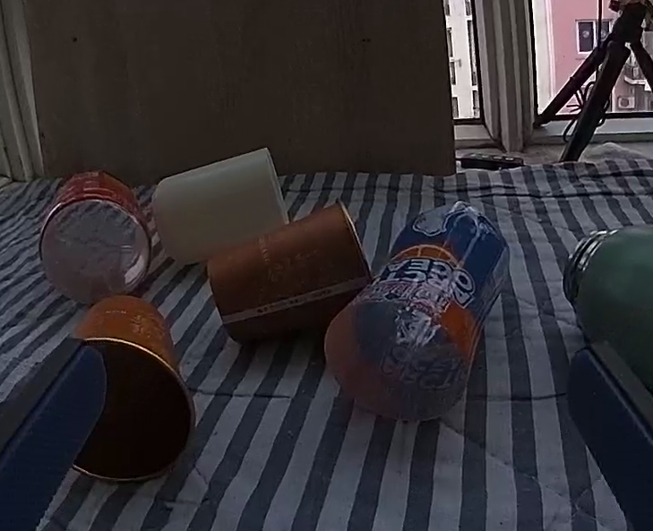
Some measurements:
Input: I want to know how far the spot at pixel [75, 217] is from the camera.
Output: approx. 35.3 centimeters
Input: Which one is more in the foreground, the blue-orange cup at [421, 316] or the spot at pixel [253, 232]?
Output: the blue-orange cup at [421, 316]
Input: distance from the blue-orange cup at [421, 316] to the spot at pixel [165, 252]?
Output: approx. 29.0 centimeters
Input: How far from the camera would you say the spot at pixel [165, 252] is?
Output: approx. 45.1 centimeters
